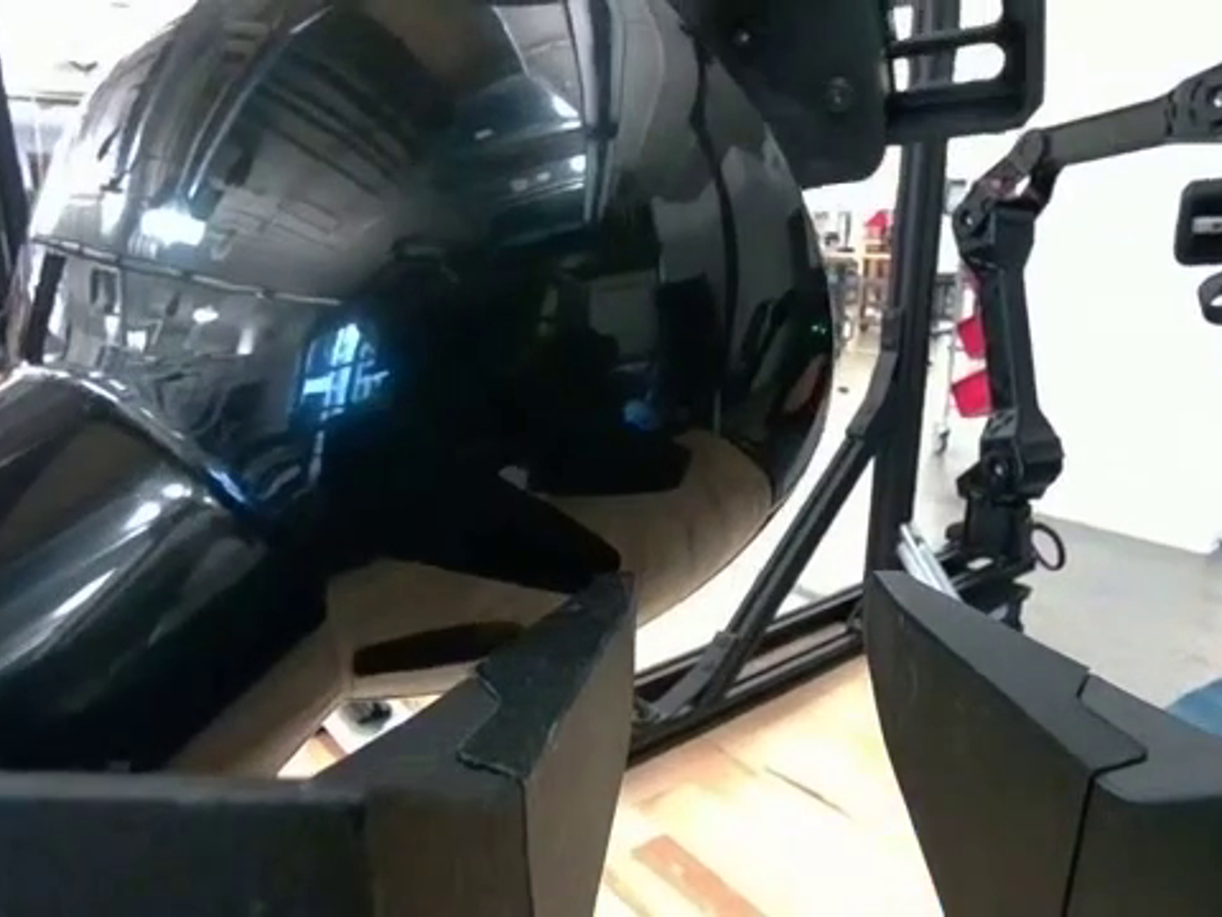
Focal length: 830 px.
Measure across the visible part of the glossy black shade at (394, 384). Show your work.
Actual size ≈ 9.8 cm
Opposite edges: (6, 384), (828, 384)
Size in the image = 828 - 6 = 822 px
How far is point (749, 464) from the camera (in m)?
0.112
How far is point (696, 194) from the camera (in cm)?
9.8
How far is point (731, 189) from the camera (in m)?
0.101
